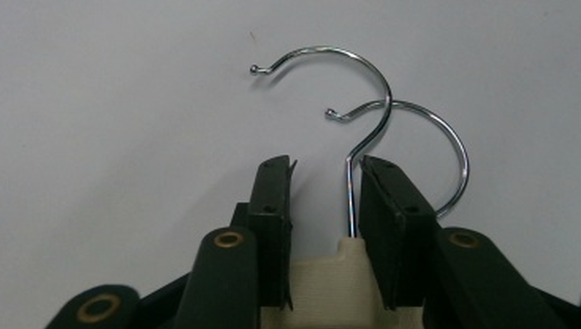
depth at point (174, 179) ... 0.116 m
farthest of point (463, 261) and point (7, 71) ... point (7, 71)
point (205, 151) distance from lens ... 0.121 m
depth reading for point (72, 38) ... 0.143 m
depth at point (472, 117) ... 0.128 m
